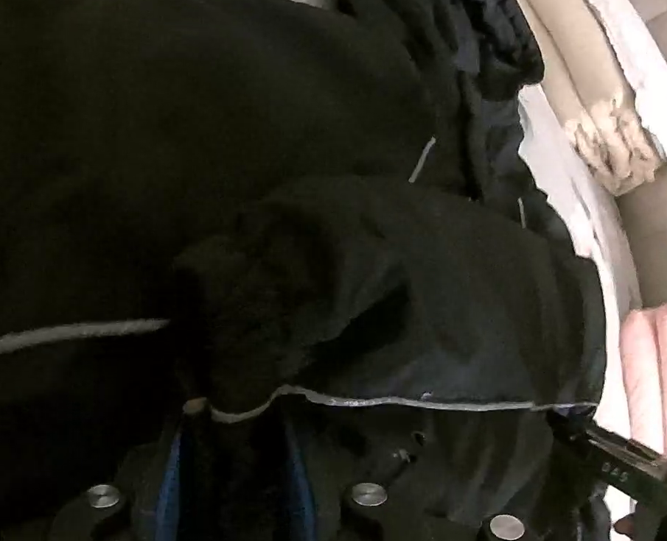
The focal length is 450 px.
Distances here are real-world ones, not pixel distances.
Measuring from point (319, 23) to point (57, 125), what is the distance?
4.95 inches

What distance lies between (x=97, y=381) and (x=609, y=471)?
29.6cm

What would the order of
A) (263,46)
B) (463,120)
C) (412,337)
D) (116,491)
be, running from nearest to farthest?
1. (116,491)
2. (412,337)
3. (263,46)
4. (463,120)

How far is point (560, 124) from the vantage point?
81.5cm

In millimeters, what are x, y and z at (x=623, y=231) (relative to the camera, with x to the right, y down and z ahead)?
(819, -114, 1082)

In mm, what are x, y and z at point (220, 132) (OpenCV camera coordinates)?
(-33, -43, 132)

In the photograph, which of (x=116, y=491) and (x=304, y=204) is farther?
(x=304, y=204)

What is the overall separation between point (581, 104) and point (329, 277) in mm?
898

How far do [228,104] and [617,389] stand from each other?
71.7cm

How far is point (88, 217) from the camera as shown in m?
0.103

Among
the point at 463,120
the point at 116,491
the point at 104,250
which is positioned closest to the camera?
the point at 116,491

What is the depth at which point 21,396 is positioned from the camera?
0.085 m

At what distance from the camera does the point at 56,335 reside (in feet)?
0.299

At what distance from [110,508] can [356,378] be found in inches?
2.90

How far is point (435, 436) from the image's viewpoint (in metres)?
0.151

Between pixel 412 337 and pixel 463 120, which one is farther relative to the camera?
pixel 463 120

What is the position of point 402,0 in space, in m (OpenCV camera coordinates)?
(0.052, -0.170, 0.253)

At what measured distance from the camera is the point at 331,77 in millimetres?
177

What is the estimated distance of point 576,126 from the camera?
801 mm

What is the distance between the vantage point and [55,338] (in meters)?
0.091

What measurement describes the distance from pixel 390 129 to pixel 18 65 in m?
0.152

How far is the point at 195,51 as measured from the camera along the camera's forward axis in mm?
133

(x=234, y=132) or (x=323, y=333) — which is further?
(x=234, y=132)
